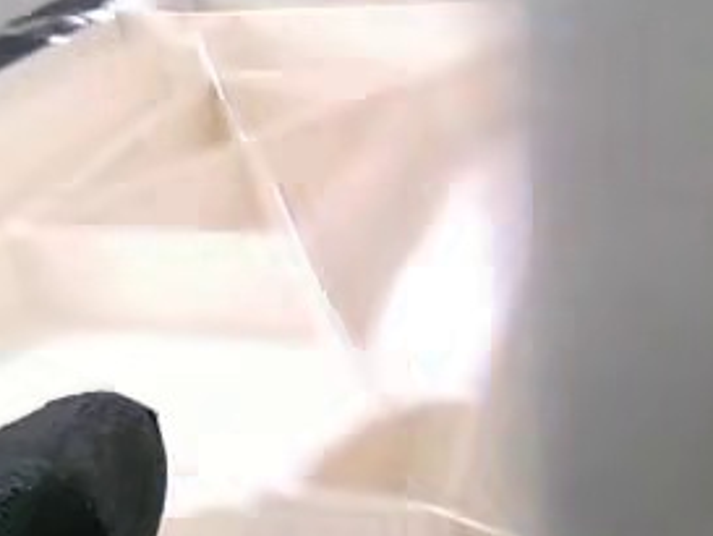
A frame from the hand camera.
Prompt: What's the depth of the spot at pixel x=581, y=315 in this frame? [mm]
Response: I'd say 99 millimetres.

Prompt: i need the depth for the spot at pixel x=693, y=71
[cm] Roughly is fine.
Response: The depth is 9 centimetres.

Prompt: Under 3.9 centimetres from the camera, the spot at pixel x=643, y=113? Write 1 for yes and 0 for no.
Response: 0

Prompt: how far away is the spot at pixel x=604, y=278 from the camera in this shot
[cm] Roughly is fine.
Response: Estimated at 10 centimetres.

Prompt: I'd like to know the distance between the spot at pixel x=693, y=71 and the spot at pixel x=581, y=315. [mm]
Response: Looks like 24 millimetres.

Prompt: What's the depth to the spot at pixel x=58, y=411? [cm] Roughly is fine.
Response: 9 centimetres.

